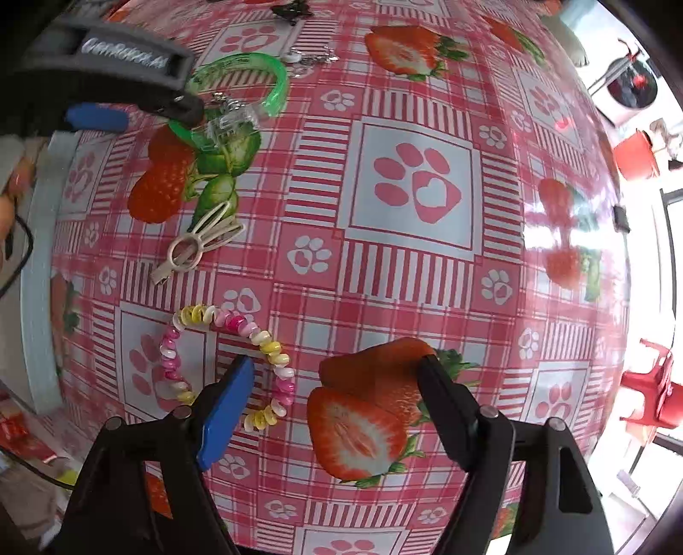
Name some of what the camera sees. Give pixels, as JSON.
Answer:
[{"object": "pink-and-yellow coiled bracelet", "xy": [226, 363]}]

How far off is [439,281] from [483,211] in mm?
49

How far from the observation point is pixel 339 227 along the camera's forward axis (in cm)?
12.2

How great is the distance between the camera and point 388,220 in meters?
0.122

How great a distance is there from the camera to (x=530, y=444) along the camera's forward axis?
2.07 inches

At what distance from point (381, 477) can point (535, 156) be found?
22.5 cm

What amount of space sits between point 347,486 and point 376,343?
0.087m

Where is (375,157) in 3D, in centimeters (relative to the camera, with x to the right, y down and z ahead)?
(2.1, -6.9, 12.3)

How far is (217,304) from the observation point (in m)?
0.122

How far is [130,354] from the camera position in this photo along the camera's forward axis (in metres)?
0.123

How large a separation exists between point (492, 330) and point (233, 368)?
128 millimetres

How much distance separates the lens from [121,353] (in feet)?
0.404

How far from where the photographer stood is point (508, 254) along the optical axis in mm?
121

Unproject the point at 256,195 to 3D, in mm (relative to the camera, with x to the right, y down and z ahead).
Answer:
(-40, -49, 123)

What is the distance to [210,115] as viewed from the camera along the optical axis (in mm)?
125
